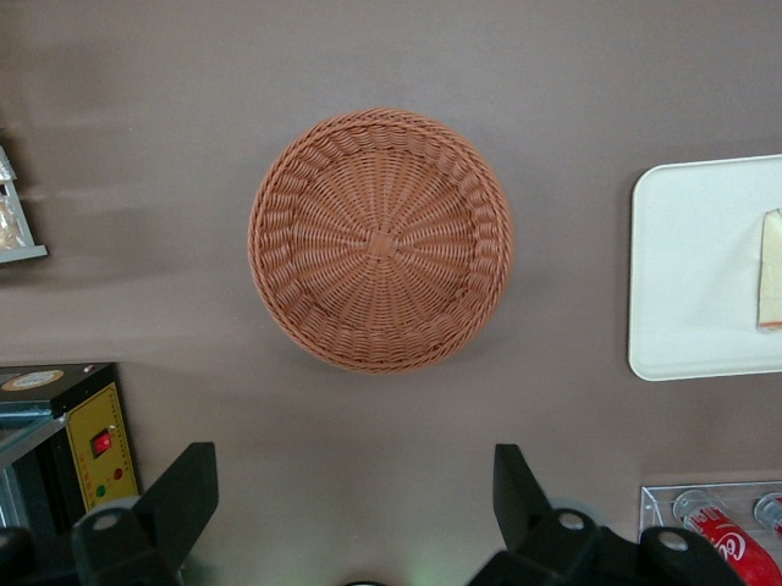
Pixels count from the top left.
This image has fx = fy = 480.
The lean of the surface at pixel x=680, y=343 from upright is 90 deg.
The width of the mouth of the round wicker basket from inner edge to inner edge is 27.4 cm.
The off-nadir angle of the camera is 13 deg.
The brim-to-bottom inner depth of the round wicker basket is 4.8 cm.
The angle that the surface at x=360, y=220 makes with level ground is 1 deg.
